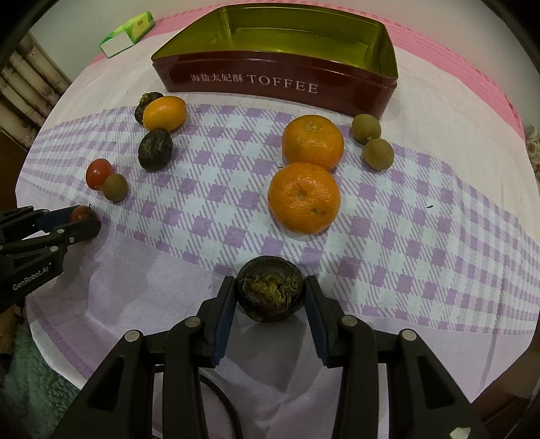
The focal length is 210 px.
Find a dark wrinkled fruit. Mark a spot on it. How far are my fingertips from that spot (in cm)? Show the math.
Where the fingertips would meet: at (270, 287), depth ≈ 12.9 cm
Dark wrinkled fruit: at (269, 288), depth ≈ 10.4 cm
Forward = object depth − fingertip depth = 10.4 − 12.9 = -2.5 cm
Right of the fingertips ≈ -0.1 cm
Down from the fingertips ≈ -0.6 cm
Total distance = √(forward² + right² + down²) = √((-2.5)² + (-0.1)² + (-0.6)²) = 2.6 cm
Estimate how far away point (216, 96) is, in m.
0.17
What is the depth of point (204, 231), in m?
0.14
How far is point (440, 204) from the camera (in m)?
0.13
